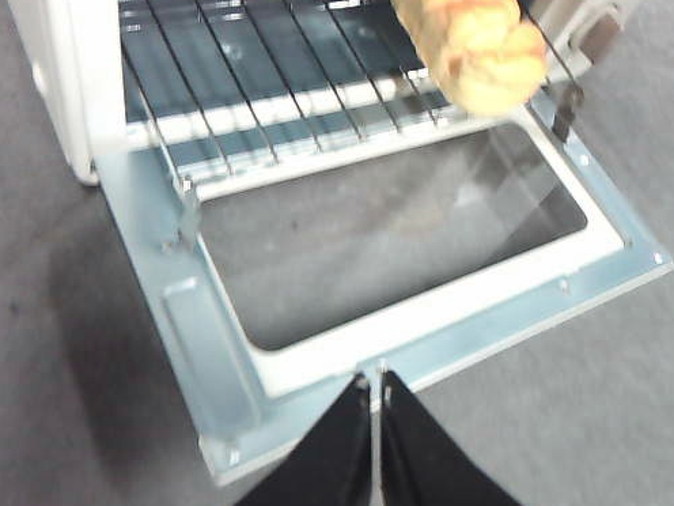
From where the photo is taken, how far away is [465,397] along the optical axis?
13.27 inches

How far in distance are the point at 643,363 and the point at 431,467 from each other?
34.8 cm

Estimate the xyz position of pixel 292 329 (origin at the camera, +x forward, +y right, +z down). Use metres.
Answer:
(0.332, -0.023, 0.041)

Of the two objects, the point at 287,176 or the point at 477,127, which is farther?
the point at 477,127

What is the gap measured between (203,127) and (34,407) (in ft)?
0.495

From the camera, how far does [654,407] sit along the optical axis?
1.193 feet

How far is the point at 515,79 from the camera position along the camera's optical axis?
1.018 feet

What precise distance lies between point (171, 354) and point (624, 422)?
0.849 feet

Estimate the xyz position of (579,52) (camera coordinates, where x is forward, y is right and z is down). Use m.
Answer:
(0.427, 0.172, -0.142)

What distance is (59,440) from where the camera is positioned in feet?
0.918

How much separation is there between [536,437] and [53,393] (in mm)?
244

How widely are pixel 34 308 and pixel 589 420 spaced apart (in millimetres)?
299

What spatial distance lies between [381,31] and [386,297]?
19.5 centimetres

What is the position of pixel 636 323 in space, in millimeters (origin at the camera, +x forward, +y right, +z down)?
(393, 195, 46)

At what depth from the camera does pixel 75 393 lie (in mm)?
291

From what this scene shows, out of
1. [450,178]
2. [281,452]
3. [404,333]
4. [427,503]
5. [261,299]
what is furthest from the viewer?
[450,178]

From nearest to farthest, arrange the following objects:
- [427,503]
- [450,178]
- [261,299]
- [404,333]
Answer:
[427,503]
[404,333]
[261,299]
[450,178]

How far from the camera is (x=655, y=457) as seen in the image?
346 millimetres

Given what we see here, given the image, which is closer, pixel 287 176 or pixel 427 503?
pixel 427 503

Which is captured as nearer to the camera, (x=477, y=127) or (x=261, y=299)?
(x=261, y=299)

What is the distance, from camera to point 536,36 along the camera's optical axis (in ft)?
1.054

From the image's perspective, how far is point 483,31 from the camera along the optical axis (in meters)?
0.309

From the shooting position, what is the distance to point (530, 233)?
1.339ft
